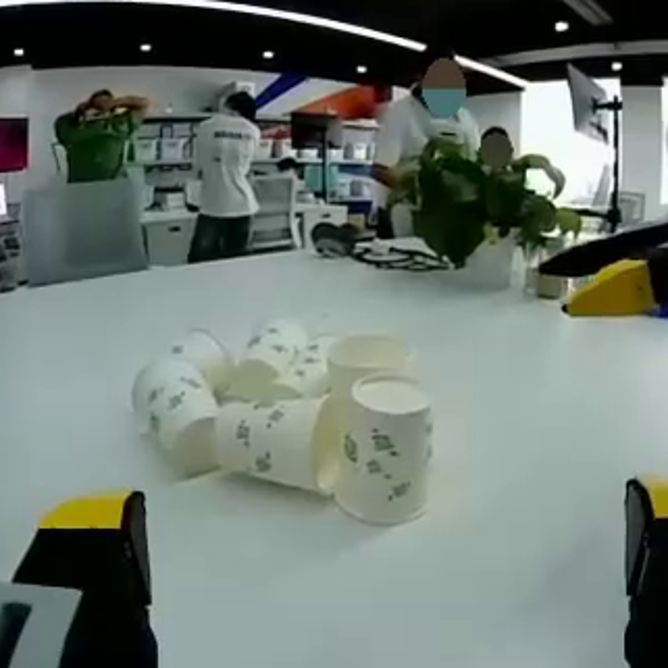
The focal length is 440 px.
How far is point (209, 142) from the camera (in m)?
2.31
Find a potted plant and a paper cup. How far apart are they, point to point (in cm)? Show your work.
Potted plant: pixel (477, 209), depth ≈ 81.0 cm
Paper cup: pixel (388, 431), depth ≈ 25.1 cm
Gap across the image ≈ 29.0 cm
Depth gap = 81.0 − 25.1 = 55.9 cm
Distance = √(gap across the image² + depth gap²) = √(29.0² + 55.9²) = 63.0 cm
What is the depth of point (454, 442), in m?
0.36
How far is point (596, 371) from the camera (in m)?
0.49
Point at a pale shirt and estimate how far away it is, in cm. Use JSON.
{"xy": [227, 136], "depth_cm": 233.6}
